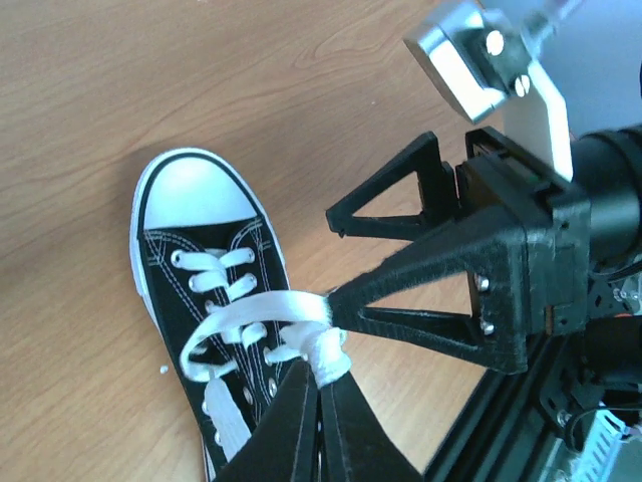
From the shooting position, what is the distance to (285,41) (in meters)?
0.34

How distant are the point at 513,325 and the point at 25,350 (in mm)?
241

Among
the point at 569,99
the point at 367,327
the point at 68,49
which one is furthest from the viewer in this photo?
the point at 569,99

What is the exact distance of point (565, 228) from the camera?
0.13 meters

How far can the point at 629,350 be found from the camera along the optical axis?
35.1 centimetres

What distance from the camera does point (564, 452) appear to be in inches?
14.12

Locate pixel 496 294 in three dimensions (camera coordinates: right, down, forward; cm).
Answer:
(6.5, 1.9, 14.3)

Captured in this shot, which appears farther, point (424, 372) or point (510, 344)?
point (424, 372)

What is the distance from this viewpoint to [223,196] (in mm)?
244

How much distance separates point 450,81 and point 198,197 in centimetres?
15.7

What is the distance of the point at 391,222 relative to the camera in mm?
235

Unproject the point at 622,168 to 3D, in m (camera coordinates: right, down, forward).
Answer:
(0.122, -0.030, 0.156)

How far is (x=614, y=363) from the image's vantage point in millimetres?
360

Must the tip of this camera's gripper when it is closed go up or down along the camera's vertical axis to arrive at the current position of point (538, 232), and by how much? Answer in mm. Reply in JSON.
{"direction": "up", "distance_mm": 38}

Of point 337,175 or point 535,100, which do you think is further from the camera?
point 337,175

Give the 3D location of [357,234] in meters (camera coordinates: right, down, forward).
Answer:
(0.024, -0.005, 0.238)

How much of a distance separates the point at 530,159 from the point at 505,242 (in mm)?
52

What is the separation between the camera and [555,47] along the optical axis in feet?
1.77

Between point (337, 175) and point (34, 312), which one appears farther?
point (337, 175)

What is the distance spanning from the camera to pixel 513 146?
17.3 centimetres

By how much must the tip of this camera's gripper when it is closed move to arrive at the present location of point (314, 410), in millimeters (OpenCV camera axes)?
(-1, -4, -23)

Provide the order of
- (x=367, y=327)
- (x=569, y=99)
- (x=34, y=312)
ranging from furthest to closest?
(x=569, y=99), (x=34, y=312), (x=367, y=327)

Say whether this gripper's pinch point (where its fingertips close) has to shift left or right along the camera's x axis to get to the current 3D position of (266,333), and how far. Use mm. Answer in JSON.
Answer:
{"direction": "left", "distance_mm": 28}

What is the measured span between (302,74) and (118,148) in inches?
6.64

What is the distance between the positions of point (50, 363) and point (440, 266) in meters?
0.21

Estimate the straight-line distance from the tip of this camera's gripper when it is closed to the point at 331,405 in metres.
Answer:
0.02

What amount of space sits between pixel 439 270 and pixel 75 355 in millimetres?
204
